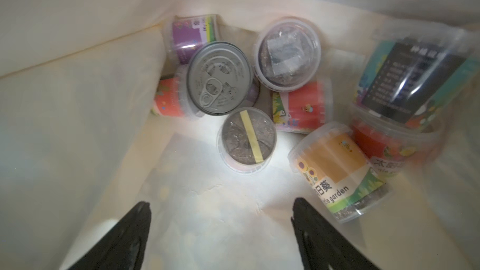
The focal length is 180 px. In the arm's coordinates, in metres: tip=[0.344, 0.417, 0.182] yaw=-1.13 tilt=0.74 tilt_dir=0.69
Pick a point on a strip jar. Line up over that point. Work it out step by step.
Strip jar: at (246, 138)
Spot straight below the gripper: (247, 182)
Error right in the image ≈ 0.004 m
Error up in the image ≈ 0.046 m
Image right, in the arm's axes = (cos(yaw), sin(yaw)) = (cos(-1.13), sin(-1.13)) = (0.427, -0.904)
Image up, in the arm's axes = (-sin(yaw), cos(yaw)) = (0.904, 0.427)
Move = error right * image right + error up * image up = 0.004 * (0.427, -0.904) + 0.046 * (0.904, 0.427) = (0.043, 0.016) m
New position = tip + move = (0.344, 0.417) + (0.043, 0.016) = (0.387, 0.433) m
Length of the move = sqrt(0.043^2 + 0.016^2) = 0.046 m
Lined up before the move (within 0.02 m)? 0.046 >= 0.02, so no
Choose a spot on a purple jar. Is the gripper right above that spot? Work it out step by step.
Purple jar: at (190, 39)
Spot straight below the gripper: (247, 182)
Error right in the image ≈ -0.060 m
Error up in the image ≈ 0.160 m
Image right, in the arm's axes = (cos(yaw), sin(yaw)) = (cos(-1.13), sin(-1.13)) = (0.427, -0.904)
Image up, in the arm's axes = (-sin(yaw), cos(yaw)) = (0.904, 0.427)
Move = error right * image right + error up * image up = -0.060 * (0.427, -0.904) + 0.160 * (0.904, 0.427) = (0.119, 0.123) m
New position = tip + move = (0.344, 0.417) + (0.119, 0.123) = (0.463, 0.540) m
Length of the move = sqrt(0.119^2 + 0.123^2) = 0.171 m
Lined up (within 0.02 m)? 0.171 >= 0.02, so no
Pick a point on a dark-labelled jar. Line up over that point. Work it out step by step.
Dark-labelled jar: at (414, 74)
Spot straight below the gripper: (247, 182)
Error right in the image ≈ 0.127 m
Error up in the image ≈ 0.080 m
Image right, in the arm's axes = (cos(yaw), sin(yaw)) = (cos(-1.13), sin(-1.13)) = (0.427, -0.904)
Image up, in the arm's axes = (-sin(yaw), cos(yaw)) = (0.904, 0.427)
Move = error right * image right + error up * image up = 0.127 * (0.427, -0.904) + 0.080 * (0.904, 0.427) = (0.127, -0.081) m
New position = tip + move = (0.344, 0.417) + (0.127, -0.081) = (0.471, 0.336) m
Length of the move = sqrt(0.127^2 + (-0.081)^2) = 0.151 m
Lined up before the move (within 0.02 m)? 0.151 >= 0.02, so no
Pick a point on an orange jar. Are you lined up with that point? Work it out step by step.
Orange jar: at (336, 168)
Spot straight below the gripper: (247, 182)
Error right in the image ≈ 0.084 m
Error up in the image ≈ 0.019 m
Image right, in the arm's axes = (cos(yaw), sin(yaw)) = (cos(-1.13), sin(-1.13)) = (0.427, -0.904)
Image up, in the arm's axes = (-sin(yaw), cos(yaw)) = (0.904, 0.427)
Move = error right * image right + error up * image up = 0.084 * (0.427, -0.904) + 0.019 * (0.904, 0.427) = (0.053, -0.068) m
New position = tip + move = (0.344, 0.417) + (0.053, -0.068) = (0.397, 0.349) m
Length of the move = sqrt(0.053^2 + (-0.068)^2) = 0.086 m
Lined up (within 0.02 m)? 0.086 >= 0.02, so no
